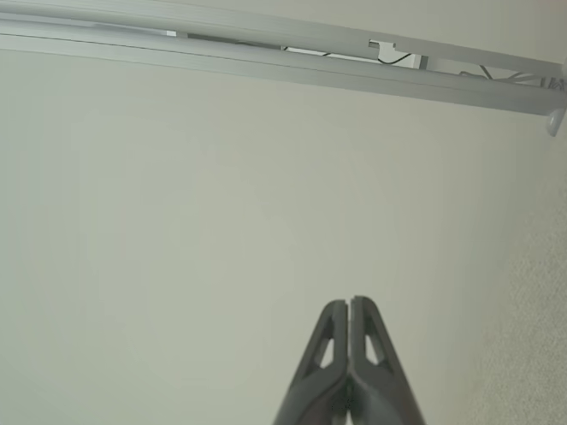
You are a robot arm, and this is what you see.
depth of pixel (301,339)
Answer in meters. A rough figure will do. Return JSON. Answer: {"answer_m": 0.79}
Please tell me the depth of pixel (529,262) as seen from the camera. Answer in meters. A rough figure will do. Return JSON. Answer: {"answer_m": 0.31}
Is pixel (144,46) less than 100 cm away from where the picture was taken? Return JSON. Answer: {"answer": true}
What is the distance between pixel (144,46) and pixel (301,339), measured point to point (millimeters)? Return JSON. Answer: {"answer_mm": 538}
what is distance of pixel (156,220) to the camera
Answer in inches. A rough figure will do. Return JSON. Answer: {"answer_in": 29}
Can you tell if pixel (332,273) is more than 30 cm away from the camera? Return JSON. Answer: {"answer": true}
